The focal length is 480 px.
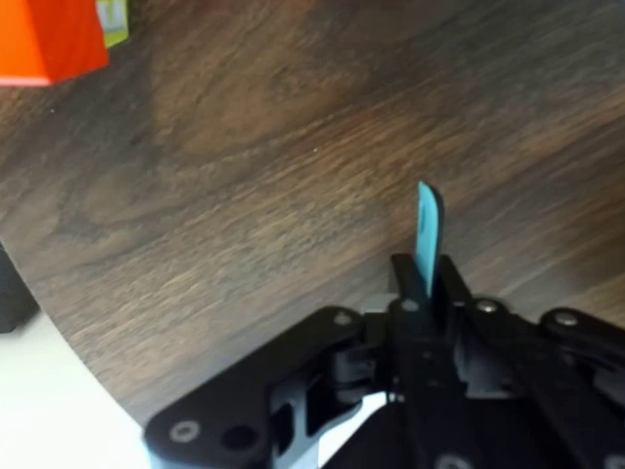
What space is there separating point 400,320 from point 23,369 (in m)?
0.94

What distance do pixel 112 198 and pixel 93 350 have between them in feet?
0.29

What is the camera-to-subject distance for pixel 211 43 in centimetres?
17.4

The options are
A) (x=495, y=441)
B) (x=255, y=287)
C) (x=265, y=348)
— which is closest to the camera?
(x=495, y=441)

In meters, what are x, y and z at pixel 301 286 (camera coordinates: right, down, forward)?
(-0.005, 0.024, 0.223)

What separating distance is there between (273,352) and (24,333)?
1.01 metres

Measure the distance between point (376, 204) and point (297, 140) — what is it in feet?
0.14

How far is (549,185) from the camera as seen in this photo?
0.20m

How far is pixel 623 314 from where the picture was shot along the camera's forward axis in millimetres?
226

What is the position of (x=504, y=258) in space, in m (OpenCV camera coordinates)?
(0.087, 0.011, 0.212)

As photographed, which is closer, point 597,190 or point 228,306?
point 597,190

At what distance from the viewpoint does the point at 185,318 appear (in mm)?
235

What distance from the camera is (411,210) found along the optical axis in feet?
0.67

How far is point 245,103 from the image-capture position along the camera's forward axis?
0.18m

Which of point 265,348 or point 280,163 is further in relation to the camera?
point 280,163

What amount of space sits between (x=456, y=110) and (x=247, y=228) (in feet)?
0.33

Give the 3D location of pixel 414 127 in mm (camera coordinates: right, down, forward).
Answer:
(40, -42, 186)

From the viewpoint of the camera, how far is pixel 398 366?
9.6 cm

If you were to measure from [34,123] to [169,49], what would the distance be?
63mm

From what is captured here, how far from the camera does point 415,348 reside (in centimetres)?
10.0

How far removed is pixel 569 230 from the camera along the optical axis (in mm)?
205

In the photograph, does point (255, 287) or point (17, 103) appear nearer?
point (17, 103)

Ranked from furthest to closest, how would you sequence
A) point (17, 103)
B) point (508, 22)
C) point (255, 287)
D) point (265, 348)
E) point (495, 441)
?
point (255, 287)
point (17, 103)
point (508, 22)
point (265, 348)
point (495, 441)
